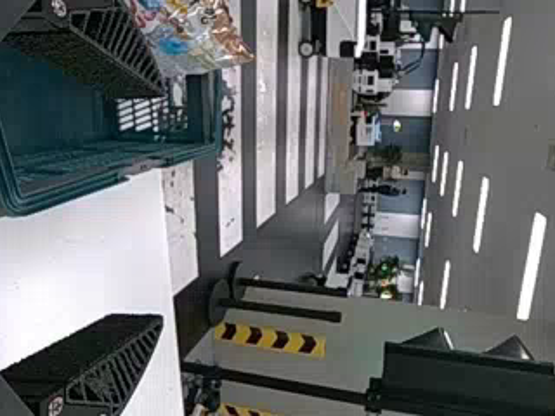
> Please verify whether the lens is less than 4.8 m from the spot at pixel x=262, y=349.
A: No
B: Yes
B
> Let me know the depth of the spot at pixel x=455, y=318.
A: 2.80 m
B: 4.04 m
A
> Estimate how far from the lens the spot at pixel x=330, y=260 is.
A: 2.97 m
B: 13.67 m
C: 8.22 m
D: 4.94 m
C
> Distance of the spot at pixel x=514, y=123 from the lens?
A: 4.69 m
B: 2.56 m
A
